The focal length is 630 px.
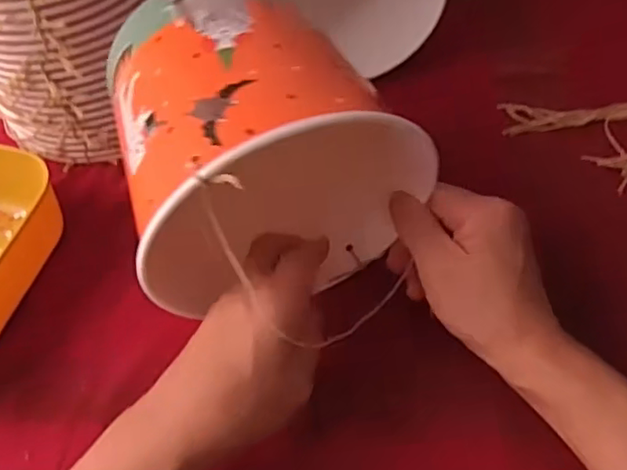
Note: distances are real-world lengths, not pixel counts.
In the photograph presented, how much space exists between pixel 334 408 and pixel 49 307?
20.5cm

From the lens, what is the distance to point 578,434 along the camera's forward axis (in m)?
0.319

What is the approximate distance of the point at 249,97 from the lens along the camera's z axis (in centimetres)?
28.2

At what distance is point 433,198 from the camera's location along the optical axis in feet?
1.184

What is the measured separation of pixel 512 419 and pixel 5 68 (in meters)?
0.395

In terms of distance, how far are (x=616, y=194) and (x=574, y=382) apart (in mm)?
198

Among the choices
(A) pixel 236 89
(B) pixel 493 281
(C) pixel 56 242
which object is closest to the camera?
(A) pixel 236 89

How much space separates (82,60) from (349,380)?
0.275 meters

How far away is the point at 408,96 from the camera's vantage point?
21.90 inches

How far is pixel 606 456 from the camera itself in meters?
0.311

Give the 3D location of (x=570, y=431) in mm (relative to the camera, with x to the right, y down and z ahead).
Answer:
(130, 100, 323)

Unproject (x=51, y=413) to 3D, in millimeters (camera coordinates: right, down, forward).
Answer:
(-161, 110, 382)

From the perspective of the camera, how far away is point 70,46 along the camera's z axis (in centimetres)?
41.5

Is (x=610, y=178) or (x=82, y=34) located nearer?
(x=82, y=34)

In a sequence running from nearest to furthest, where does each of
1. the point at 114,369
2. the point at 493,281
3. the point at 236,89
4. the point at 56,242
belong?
the point at 236,89 → the point at 493,281 → the point at 114,369 → the point at 56,242

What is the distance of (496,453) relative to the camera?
0.353 m

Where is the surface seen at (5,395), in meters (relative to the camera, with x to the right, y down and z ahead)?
(-0.193, 0.101, 0.390)

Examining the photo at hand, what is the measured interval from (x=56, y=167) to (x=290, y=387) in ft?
0.982

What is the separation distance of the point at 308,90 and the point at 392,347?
6.62 inches

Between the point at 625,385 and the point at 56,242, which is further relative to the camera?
the point at 56,242

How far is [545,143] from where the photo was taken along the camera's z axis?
495mm

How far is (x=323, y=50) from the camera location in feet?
1.056

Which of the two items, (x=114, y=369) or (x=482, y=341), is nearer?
(x=482, y=341)
